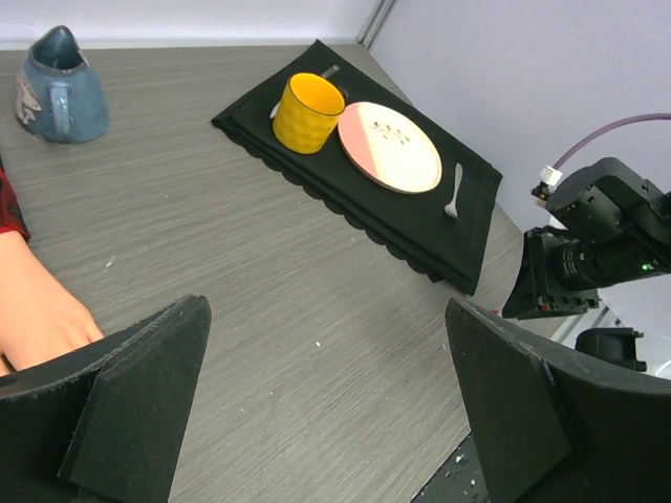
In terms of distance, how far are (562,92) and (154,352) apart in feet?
2.67

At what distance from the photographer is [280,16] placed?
2.499ft

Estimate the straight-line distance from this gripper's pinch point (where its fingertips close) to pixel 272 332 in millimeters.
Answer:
324

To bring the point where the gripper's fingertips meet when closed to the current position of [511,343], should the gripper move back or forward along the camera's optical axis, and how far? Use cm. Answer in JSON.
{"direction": "back", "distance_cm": 5.3}

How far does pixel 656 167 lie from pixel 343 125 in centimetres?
51.0

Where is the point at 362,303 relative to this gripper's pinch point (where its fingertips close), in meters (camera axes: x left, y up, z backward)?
(-0.037, -0.046, -0.385)

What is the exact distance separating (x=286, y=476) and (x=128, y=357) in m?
0.35

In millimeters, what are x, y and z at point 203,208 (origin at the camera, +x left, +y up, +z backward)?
(163, 56, -506)

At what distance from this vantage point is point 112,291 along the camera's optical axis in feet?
1.34

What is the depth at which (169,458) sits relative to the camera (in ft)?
0.37

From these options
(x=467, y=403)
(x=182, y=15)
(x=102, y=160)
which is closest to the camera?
(x=467, y=403)

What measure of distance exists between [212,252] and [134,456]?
0.40m

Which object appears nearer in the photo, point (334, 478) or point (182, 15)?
point (334, 478)

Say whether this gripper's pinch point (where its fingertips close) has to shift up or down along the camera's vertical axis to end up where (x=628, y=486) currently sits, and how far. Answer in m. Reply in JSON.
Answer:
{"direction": "down", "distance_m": 0.018}

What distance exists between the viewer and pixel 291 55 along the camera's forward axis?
0.77m

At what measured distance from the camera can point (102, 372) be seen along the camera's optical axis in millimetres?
79

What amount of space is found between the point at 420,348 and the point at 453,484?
0.16 metres

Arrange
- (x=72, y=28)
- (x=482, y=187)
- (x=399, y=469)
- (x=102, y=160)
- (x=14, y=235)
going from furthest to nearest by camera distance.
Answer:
(x=482, y=187)
(x=72, y=28)
(x=102, y=160)
(x=399, y=469)
(x=14, y=235)

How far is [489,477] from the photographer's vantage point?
0.362 feet

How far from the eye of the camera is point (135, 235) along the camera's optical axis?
0.45 meters

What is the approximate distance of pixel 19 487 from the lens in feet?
0.20

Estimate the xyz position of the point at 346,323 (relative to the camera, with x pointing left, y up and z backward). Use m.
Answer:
(-0.012, -0.086, -0.507)

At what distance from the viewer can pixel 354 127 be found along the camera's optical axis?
0.71 m

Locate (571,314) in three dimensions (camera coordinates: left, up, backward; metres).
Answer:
(-0.272, -0.071, -0.471)

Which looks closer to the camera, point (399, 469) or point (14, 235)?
point (14, 235)

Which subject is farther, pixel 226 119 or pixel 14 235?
pixel 226 119

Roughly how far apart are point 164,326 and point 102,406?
3.1cm
